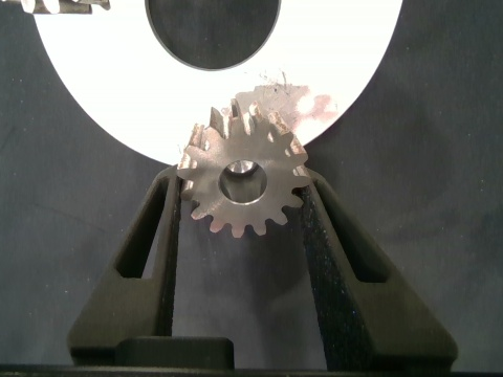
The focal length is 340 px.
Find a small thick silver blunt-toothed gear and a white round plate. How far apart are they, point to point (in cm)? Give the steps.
Small thick silver blunt-toothed gear: pixel (243, 178), depth ≈ 12.1 cm
White round plate: pixel (105, 73), depth ≈ 13.9 cm
Difference in the image plane ≈ 7.0 cm
Depth difference = 13.9 - 12.1 = 1.8 cm
Total distance = √(difference in the image plane² + depth difference²) = √(7.0² + 1.8²) = 7.2 cm
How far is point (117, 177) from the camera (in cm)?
16.8
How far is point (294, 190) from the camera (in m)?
0.115
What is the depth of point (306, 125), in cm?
14.4
